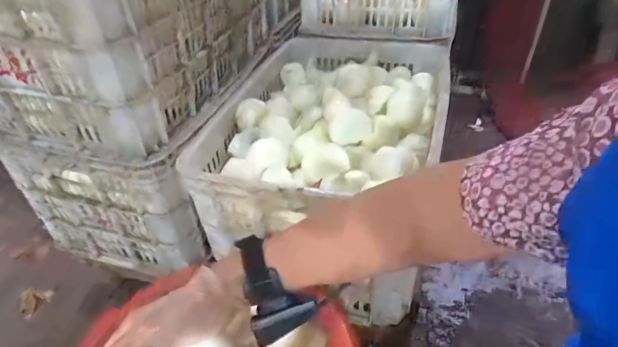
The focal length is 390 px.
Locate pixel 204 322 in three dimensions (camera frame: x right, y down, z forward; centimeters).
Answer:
(-9.6, 13.7, 35.6)

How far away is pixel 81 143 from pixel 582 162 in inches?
23.32

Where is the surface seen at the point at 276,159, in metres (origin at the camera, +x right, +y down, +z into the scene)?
(-0.050, -0.022, 0.605)

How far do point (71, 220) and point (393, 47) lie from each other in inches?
27.30

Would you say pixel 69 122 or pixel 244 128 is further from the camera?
pixel 244 128

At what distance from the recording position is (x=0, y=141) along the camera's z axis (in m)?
0.599

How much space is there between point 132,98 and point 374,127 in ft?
1.203

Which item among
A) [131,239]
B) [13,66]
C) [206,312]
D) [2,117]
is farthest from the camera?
[131,239]

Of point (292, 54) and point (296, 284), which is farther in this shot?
point (292, 54)

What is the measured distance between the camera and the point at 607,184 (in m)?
0.190

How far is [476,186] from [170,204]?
1.563ft

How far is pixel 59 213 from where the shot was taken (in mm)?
690

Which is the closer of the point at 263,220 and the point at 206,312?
the point at 206,312

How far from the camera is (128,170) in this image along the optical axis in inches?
22.05

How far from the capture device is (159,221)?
0.634 m

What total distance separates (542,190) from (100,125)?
1.695 ft

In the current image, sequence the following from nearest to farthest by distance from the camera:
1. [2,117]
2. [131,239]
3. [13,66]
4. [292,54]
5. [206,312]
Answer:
[206,312] < [13,66] < [2,117] < [131,239] < [292,54]

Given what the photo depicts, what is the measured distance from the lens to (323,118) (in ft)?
2.141

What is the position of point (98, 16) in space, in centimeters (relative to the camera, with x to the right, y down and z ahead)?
(-23.3, -17.4, 43.0)

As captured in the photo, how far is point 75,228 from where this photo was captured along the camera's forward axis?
0.706 metres

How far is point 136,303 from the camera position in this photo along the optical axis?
466 mm

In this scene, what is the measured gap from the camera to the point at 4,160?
632 mm

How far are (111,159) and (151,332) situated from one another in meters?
0.309
